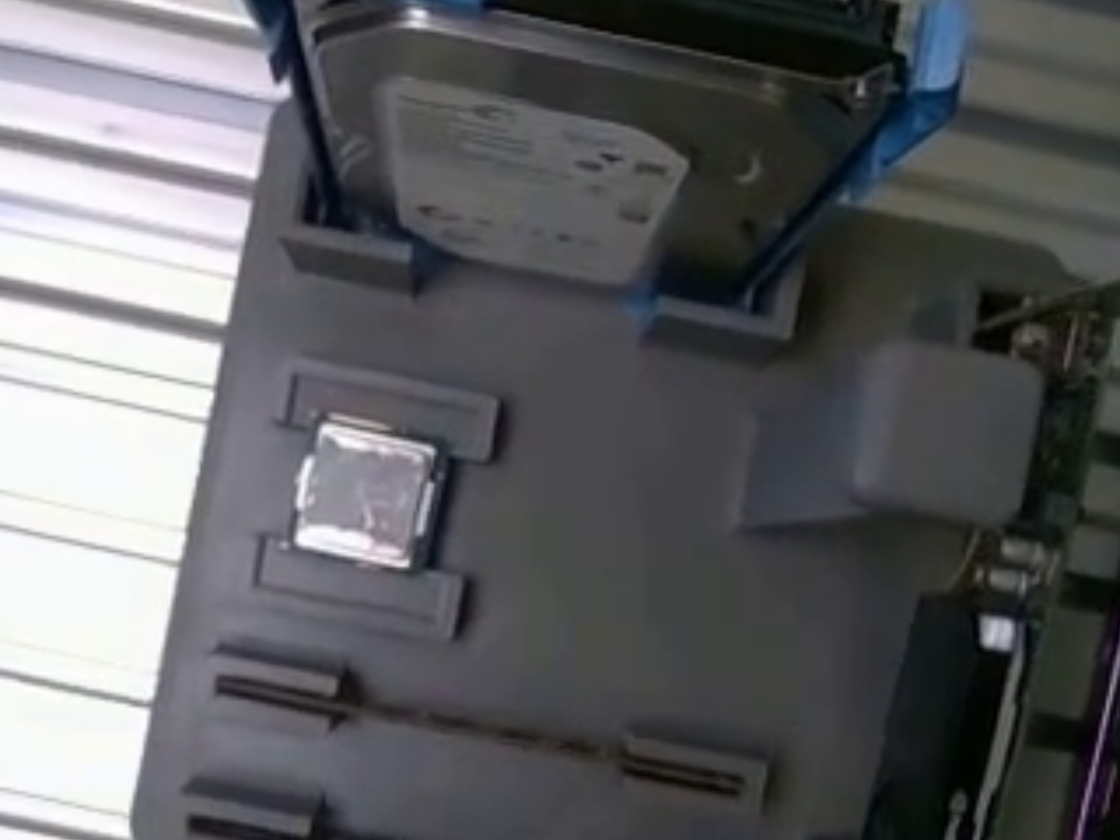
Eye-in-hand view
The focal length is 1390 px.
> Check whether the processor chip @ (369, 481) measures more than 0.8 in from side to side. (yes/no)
Yes.
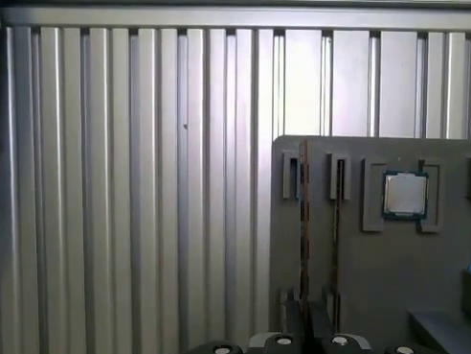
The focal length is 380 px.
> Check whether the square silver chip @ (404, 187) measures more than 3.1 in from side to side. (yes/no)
No.
